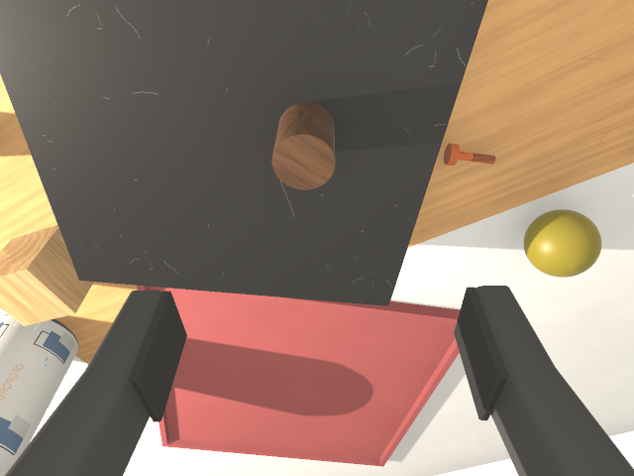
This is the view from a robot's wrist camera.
Guess how far the ball at x=562, y=243 is from the lens. In centimetres, please. Return JSON. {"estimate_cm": 23.9}
Which is at less depth: the tray at x=303, y=375 or the cube at x=40, y=278? Return JSON. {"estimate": "cube"}
Need the closer of the box at x=201, y=125 and the cylinder at x=304, y=147 to the camera. Return JSON. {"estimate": "cylinder"}
Distance from camera: which is greater, the spot at pixel x=619, y=394 or the spot at pixel x=21, y=149? Return JSON. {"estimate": "spot at pixel x=619, y=394"}
The bolt at x=465, y=156 further away than the spot at pixel x=631, y=319? Return JSON. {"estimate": false}
What depth would a depth sensor at the camera report for the spot at pixel x=316, y=414? In centimetres, please. Return JSON. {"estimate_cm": 43.6}
Find out if the spot at pixel x=542, y=102 is farther than 15 centimeters from the camera
Return JSON. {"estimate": true}
